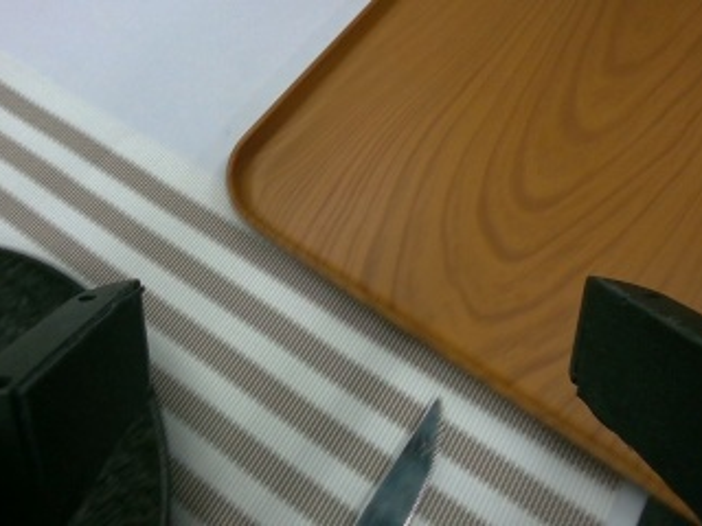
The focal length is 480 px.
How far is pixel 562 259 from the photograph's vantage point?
203mm

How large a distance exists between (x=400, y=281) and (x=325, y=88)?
11.0 cm

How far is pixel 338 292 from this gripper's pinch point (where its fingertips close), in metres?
0.088

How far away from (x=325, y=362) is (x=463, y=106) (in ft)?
0.463

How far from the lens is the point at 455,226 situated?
0.681 ft

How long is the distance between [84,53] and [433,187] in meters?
0.207

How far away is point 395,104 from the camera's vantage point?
0.775 feet

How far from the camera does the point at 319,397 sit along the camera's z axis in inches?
7.30

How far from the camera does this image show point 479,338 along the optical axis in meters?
0.188

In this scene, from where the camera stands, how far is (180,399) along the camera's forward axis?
18.4cm

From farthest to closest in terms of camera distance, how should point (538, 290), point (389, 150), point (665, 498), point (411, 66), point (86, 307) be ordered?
point (411, 66) > point (389, 150) > point (538, 290) > point (665, 498) > point (86, 307)

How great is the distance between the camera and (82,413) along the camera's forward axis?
65mm

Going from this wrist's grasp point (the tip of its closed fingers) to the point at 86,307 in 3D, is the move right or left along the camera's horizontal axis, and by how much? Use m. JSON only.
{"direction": "left", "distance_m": 0.044}

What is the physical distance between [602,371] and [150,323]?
16.9cm

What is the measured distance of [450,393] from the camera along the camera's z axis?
0.614 ft

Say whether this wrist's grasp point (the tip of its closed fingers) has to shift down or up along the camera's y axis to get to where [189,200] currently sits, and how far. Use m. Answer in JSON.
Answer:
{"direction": "up", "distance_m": 0.037}

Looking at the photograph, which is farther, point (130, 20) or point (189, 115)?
point (130, 20)

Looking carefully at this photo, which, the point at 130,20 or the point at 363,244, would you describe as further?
the point at 130,20

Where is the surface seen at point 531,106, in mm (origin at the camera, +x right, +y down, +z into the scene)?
(87, -76, 236)

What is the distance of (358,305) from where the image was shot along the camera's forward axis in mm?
200

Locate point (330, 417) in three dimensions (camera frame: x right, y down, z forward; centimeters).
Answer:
(-0.8, 5.9, 18.3)

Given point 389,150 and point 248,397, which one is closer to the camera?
point 248,397

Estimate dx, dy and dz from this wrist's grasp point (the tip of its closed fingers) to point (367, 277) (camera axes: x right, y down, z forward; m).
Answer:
(0.004, -0.002, 0.083)

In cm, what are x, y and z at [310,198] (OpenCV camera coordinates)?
(-1.8, -2.9, 21.1)

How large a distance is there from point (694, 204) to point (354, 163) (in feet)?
0.491

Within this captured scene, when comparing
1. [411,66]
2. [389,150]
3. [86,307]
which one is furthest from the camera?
[411,66]

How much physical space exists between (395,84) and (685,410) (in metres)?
0.205
